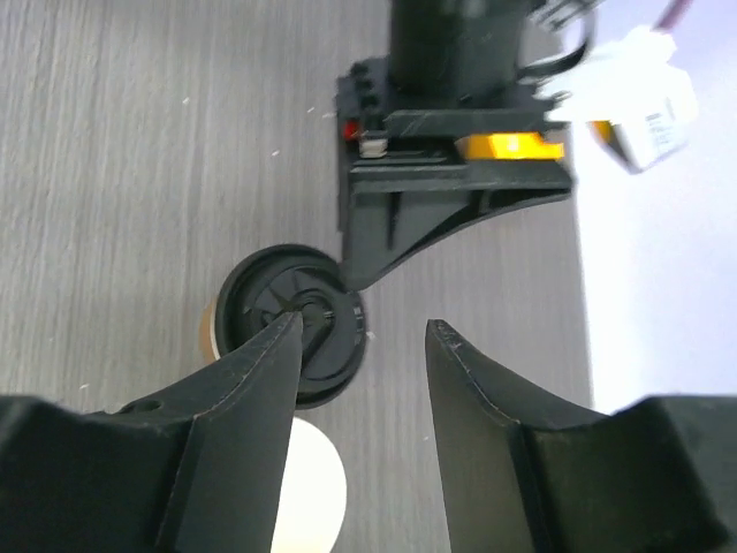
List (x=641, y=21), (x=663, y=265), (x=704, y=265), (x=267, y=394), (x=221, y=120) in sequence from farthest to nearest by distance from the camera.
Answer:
(x=641, y=21) → (x=663, y=265) → (x=704, y=265) → (x=221, y=120) → (x=267, y=394)

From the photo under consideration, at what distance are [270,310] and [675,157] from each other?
1.803 feet

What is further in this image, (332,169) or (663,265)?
(663,265)

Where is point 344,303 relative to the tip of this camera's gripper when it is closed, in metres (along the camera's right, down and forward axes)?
(-0.011, -0.003, 0.097)

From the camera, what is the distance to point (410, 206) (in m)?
0.206

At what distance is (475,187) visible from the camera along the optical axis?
0.185 meters

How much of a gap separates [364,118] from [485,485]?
0.471 ft

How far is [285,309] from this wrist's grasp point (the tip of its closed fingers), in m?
0.086

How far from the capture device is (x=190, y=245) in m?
0.310

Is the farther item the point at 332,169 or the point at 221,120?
the point at 332,169

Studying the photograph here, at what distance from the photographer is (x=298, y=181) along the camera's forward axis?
36.4 centimetres

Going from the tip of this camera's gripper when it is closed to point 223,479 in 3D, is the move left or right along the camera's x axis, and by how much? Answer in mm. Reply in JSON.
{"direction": "left", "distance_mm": 21}

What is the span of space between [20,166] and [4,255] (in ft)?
0.176

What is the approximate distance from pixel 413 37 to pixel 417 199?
0.066 meters

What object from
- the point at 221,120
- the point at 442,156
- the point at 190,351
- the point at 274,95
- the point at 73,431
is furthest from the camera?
the point at 274,95

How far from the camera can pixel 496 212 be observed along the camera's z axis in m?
0.202

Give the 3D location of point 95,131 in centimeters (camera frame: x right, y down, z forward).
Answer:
(-17.7, -9.3, 28.7)

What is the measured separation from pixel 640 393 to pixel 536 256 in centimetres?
21.5

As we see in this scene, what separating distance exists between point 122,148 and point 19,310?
0.118m

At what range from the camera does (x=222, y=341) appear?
0.702 feet

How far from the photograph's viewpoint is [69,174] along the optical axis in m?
0.276

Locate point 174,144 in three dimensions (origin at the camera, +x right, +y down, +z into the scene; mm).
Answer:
(-137, -92, 314)

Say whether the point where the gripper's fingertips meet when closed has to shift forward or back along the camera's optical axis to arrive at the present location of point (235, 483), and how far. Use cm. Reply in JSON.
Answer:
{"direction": "back", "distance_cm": 7.0}

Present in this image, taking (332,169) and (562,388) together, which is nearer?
(332,169)

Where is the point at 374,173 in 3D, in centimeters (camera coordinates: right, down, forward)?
(0.2, -4.1, 17.9)

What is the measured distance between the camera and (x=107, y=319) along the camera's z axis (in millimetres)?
275

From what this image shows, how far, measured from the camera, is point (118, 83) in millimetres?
300
